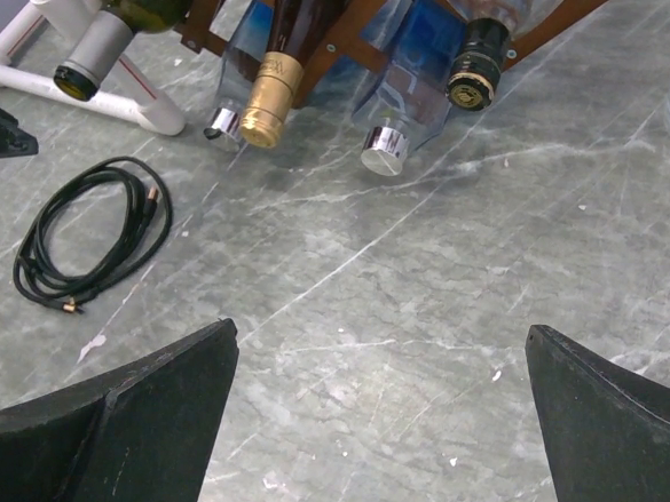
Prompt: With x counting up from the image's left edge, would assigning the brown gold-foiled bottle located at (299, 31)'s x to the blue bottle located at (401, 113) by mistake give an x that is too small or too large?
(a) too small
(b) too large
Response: a

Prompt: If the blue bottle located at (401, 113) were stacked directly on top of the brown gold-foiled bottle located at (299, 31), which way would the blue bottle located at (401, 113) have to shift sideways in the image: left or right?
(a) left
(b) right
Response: a

